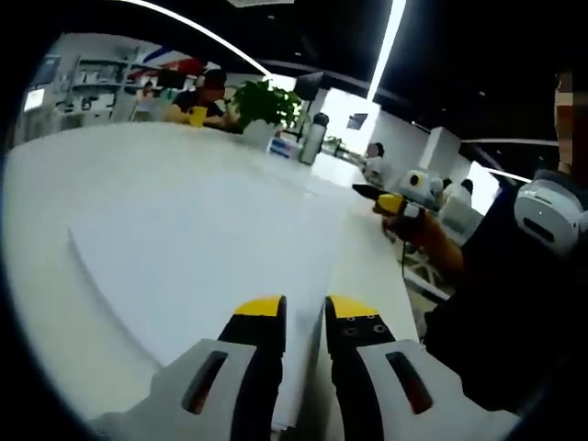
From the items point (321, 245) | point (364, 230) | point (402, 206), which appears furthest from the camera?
point (364, 230)

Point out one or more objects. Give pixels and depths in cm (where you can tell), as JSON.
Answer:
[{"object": "worktop", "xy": [111, 165]}, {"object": "white sheet", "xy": [201, 248], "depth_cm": 14.0}]

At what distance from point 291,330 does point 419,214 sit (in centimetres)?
31.2

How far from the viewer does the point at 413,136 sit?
466.6 cm

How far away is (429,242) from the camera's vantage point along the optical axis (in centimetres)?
34.7

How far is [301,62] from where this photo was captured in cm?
406.5

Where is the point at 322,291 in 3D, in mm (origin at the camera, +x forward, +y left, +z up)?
(172, -18, -71)

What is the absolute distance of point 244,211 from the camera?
221mm

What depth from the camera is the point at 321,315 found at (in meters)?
0.14

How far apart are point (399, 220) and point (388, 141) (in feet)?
18.19

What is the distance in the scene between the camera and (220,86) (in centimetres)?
96.6

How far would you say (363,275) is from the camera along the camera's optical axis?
0.22 m

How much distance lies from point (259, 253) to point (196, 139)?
2.129 ft

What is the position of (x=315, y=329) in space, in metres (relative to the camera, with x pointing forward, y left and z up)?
(0.130, -0.009, -0.086)

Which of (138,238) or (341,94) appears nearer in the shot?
(138,238)

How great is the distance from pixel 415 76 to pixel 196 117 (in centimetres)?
394.3

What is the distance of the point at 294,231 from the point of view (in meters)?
0.23

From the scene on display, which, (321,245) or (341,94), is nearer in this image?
(321,245)
